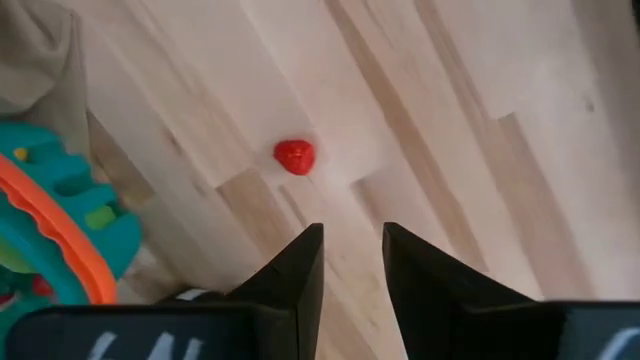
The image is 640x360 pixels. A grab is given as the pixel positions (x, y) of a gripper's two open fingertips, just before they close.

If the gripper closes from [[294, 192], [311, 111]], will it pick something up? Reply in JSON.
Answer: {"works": true}

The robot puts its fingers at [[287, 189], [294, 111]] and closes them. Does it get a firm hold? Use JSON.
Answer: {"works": true}

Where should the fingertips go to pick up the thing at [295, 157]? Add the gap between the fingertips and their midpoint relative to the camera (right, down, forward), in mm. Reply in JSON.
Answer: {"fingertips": [[263, 133], [325, 174]], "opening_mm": 50, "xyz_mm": [-20, -18, 219]}

